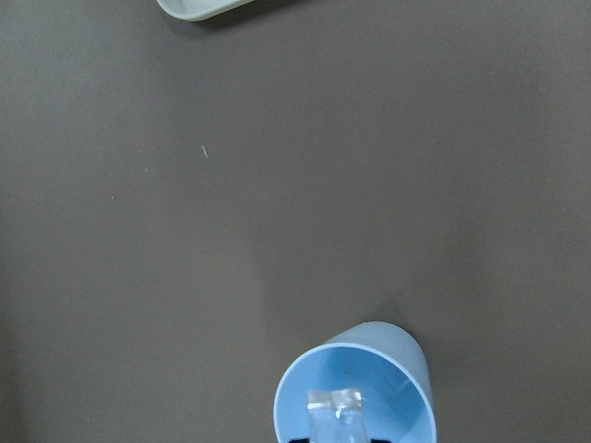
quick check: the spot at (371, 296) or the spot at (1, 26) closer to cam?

the spot at (371, 296)

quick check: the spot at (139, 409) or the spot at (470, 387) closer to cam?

the spot at (470, 387)

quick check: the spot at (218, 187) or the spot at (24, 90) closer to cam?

the spot at (218, 187)

